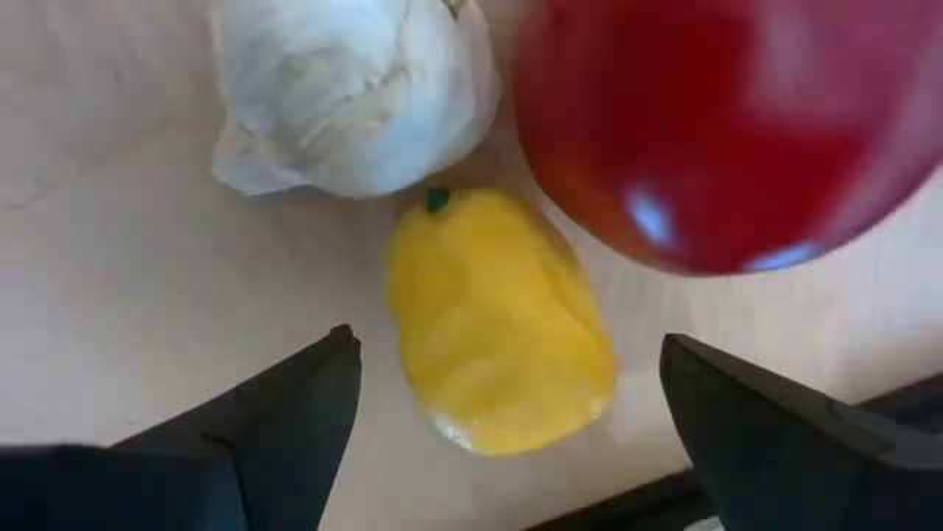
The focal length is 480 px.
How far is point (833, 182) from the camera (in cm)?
6.3
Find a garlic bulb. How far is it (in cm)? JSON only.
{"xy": [361, 83], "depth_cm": 6.6}
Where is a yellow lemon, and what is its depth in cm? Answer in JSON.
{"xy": [506, 348], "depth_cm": 9.2}
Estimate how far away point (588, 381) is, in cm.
9.9
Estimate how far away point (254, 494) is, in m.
0.062
